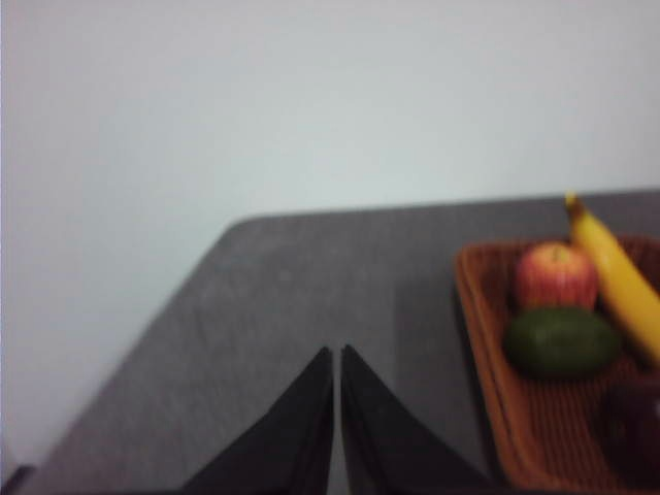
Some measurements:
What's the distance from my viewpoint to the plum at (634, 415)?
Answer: Depth: 29.1 centimetres.
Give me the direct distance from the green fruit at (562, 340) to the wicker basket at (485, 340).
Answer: It comes to 5.7 centimetres.
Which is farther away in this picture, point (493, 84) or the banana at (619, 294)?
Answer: I think point (493, 84).
